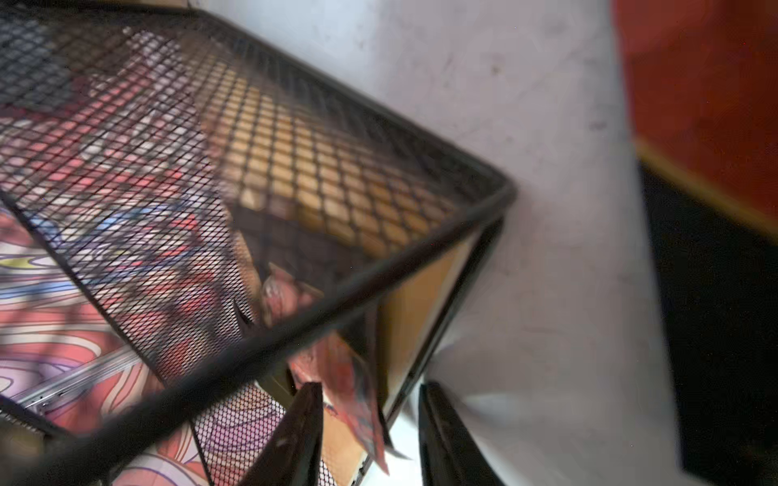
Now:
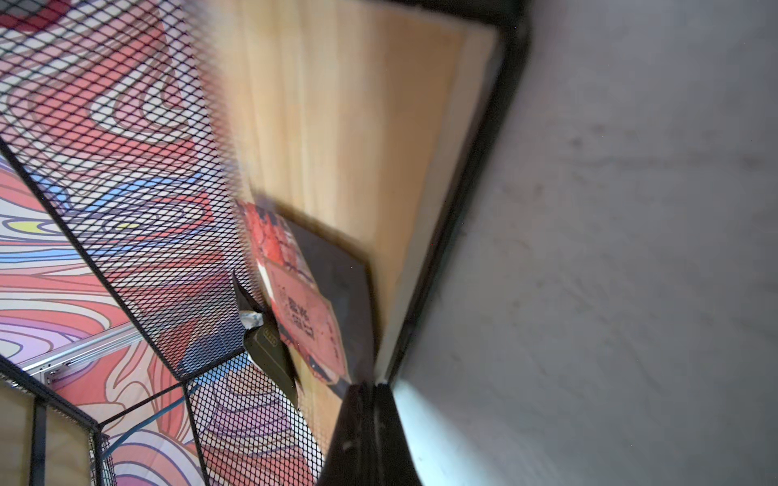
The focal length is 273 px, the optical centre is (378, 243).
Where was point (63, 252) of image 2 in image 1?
[56, 284]
